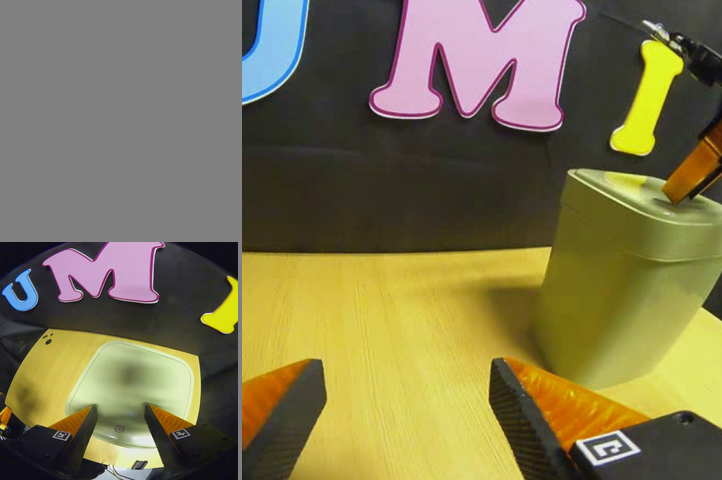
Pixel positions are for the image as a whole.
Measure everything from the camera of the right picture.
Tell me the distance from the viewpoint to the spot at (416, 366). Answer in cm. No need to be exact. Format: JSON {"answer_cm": 42}
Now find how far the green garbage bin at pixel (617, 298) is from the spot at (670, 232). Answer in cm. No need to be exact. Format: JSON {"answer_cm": 10}
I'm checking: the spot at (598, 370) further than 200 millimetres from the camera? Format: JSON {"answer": true}
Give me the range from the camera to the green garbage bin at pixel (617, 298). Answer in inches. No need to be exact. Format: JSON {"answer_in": 15}
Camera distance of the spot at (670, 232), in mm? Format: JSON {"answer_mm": 321}
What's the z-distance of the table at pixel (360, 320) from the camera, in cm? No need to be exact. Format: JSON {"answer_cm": 48}
